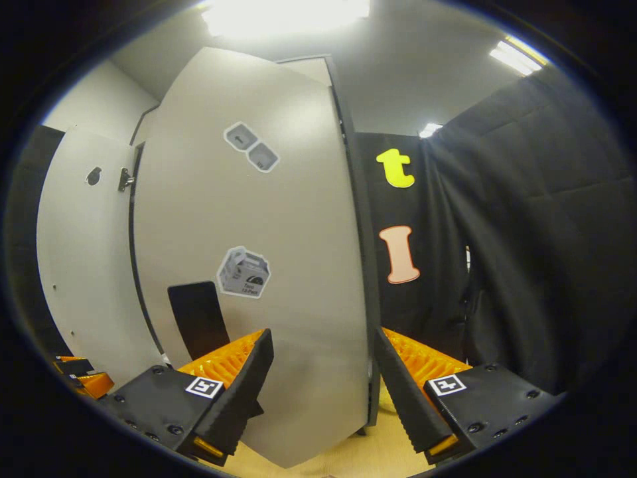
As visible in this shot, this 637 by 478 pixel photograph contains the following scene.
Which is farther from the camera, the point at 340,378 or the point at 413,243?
the point at 413,243

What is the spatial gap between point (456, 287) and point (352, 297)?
89.6 centimetres

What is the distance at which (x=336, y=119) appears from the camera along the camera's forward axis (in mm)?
276

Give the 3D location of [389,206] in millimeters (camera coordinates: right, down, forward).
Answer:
(338, -176, 962)

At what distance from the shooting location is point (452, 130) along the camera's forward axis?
0.820 metres

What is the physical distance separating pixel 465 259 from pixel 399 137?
0.882 metres

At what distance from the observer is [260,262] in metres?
0.245

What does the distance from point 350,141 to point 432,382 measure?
311mm

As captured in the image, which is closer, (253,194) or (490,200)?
(253,194)

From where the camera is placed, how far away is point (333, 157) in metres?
0.270

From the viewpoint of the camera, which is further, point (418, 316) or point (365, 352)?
point (418, 316)

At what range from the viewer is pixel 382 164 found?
1.023m

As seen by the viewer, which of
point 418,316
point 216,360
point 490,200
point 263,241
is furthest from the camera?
point 418,316

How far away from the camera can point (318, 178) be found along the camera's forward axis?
266 mm

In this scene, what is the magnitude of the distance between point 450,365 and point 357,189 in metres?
0.243

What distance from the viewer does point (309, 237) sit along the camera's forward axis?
259 mm

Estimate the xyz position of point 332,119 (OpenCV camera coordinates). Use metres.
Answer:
(0.020, -0.208, 0.275)

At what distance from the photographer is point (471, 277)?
824 millimetres

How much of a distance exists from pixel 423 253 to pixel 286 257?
3.016 feet

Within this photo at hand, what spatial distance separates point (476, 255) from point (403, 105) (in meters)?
1.121

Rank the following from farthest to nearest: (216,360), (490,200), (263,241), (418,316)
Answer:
(418,316), (490,200), (263,241), (216,360)

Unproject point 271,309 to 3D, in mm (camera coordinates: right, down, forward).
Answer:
(-58, 99, 243)

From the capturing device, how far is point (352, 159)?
267 mm
